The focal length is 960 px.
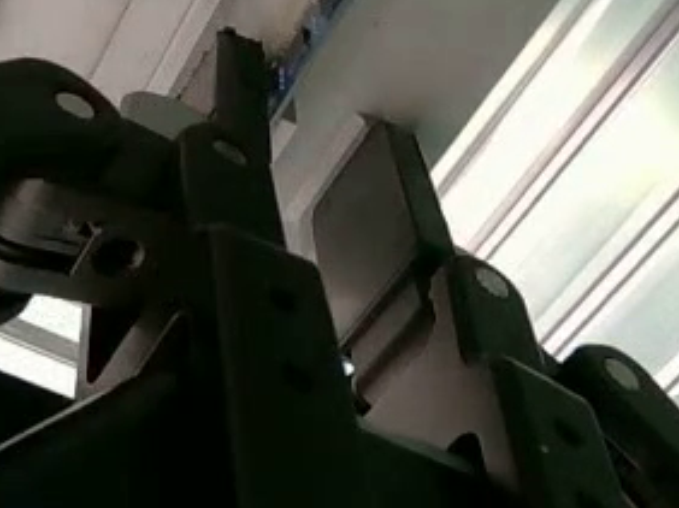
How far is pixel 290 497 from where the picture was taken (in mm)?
74

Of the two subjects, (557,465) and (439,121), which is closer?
(557,465)

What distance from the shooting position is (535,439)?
3.81 inches

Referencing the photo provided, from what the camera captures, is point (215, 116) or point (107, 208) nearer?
point (107, 208)

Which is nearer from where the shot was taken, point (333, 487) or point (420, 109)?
point (333, 487)

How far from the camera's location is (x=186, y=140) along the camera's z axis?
0.123 metres

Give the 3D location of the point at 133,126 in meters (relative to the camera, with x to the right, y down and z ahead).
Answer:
(-0.027, -0.017, 0.123)

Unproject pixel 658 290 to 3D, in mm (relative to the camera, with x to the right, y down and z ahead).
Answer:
(92, 10, 291)

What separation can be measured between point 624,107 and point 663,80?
11mm

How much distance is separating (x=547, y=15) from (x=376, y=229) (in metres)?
0.112

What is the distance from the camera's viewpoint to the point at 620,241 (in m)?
0.280

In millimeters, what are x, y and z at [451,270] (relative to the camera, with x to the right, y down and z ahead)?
(15, 2, 130)

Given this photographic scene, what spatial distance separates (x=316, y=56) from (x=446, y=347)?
127 millimetres

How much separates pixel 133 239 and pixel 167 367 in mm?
24

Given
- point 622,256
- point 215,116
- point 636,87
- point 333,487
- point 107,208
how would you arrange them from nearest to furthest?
point 333,487 < point 107,208 < point 215,116 < point 636,87 < point 622,256

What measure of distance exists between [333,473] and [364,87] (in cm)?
17.2

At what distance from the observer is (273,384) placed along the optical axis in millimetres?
84

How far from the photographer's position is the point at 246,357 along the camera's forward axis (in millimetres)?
84

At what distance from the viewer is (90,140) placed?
111 millimetres

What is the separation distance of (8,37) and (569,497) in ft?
0.603

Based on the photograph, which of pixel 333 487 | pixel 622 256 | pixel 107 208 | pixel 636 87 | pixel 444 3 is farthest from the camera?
pixel 622 256

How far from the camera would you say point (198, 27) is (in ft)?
0.711

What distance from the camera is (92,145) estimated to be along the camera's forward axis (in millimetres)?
111
